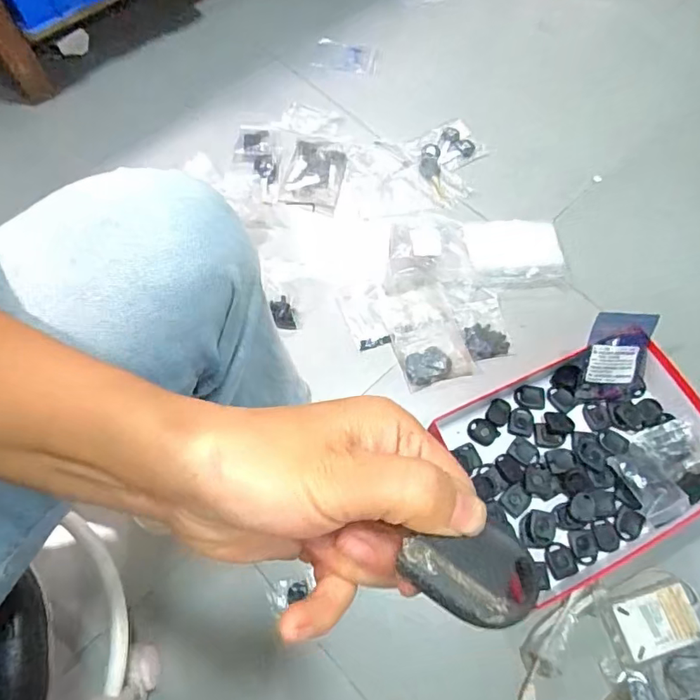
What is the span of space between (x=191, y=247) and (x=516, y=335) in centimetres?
59.7

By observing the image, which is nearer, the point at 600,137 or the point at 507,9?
the point at 600,137

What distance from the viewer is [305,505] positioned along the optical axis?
14.9 centimetres

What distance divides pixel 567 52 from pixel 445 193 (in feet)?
1.374

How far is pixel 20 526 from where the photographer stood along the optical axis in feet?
0.936

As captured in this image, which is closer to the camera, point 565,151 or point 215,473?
point 215,473

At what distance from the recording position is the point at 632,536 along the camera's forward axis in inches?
24.24

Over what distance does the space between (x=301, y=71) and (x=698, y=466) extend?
2.976ft

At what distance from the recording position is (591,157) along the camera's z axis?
861 millimetres

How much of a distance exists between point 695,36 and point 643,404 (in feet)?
2.502

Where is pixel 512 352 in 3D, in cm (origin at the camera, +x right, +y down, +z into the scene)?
(23.1, 0.4, 72.1)

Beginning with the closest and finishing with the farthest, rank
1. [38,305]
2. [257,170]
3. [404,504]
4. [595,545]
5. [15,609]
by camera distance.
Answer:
[404,504] → [38,305] → [15,609] → [595,545] → [257,170]

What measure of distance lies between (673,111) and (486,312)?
0.547 metres

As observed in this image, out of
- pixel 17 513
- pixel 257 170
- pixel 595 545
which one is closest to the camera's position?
pixel 17 513

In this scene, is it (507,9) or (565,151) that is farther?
(507,9)

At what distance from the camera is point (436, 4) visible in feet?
3.290

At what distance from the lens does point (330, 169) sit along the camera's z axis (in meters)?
0.817

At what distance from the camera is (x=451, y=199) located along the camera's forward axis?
2.709 feet

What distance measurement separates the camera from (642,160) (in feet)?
2.847

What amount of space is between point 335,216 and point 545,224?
0.325m

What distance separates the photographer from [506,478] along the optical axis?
0.635 metres

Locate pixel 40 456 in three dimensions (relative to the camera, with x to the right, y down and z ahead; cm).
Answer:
(-10.8, 3.7, 17.7)

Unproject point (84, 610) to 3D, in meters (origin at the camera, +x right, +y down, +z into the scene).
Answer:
(-0.301, 0.296, 0.574)
